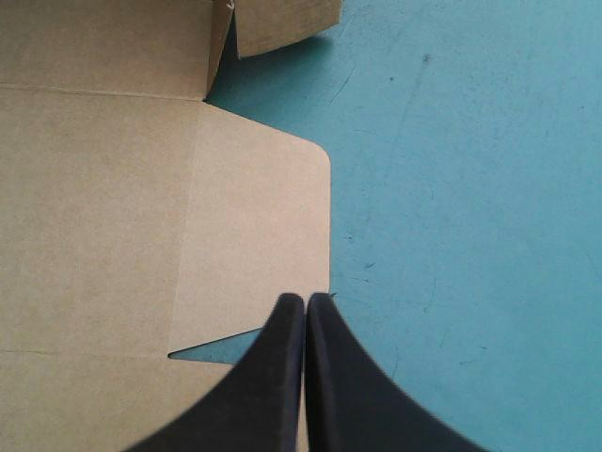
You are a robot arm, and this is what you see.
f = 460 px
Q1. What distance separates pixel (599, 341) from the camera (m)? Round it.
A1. 0.31 m or so.

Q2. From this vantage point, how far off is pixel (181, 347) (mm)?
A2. It's roughly 278 mm from the lens.

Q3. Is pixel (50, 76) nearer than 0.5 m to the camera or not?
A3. Yes

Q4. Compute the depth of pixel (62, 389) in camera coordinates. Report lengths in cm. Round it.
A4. 26 cm.

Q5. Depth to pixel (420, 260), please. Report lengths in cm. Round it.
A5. That's 32 cm.

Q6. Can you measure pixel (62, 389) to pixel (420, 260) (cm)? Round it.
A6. Best guess: 23 cm.

